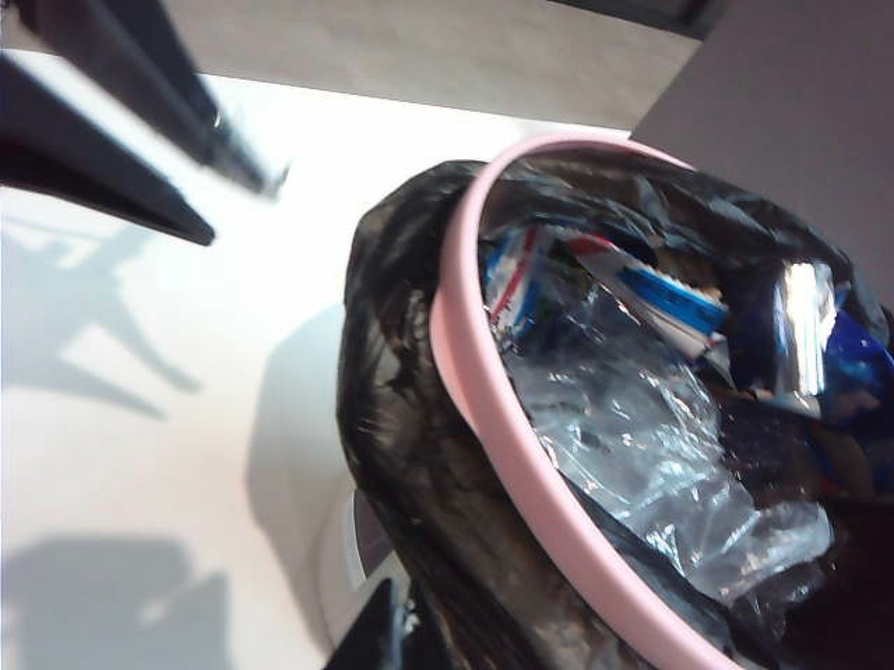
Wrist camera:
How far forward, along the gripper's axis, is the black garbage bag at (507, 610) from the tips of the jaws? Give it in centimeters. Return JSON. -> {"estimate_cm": 4.2}
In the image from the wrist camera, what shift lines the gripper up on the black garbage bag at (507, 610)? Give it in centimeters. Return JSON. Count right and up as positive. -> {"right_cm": 2.2, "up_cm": -6.6}
